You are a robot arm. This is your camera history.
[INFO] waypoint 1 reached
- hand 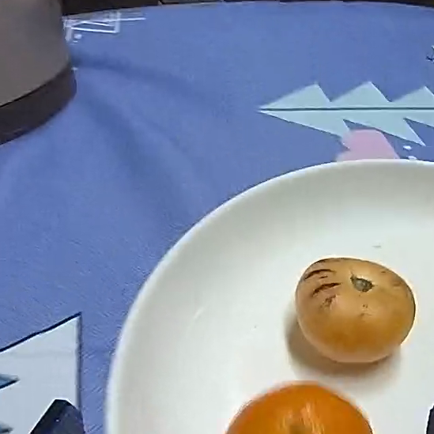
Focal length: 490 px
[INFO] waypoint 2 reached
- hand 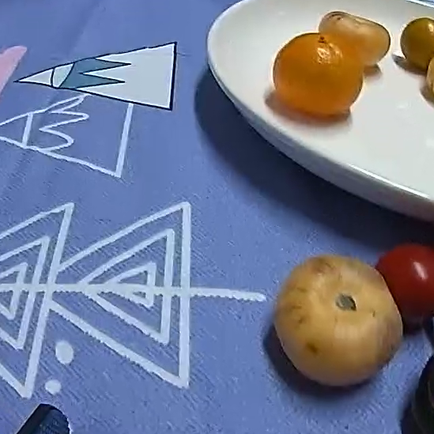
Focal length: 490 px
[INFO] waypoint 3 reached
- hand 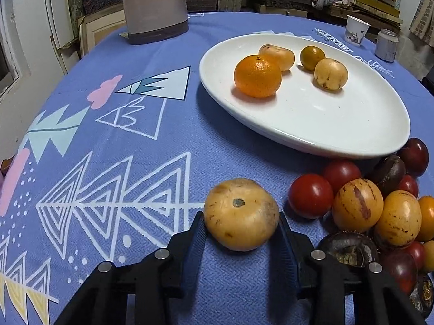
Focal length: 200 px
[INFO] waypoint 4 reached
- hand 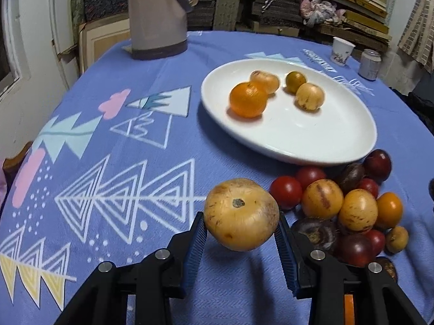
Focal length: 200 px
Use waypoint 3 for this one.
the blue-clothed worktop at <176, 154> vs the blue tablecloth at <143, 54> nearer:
blue-clothed worktop
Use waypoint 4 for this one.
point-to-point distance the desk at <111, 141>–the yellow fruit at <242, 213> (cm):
20.9
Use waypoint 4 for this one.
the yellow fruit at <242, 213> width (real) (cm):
3.9
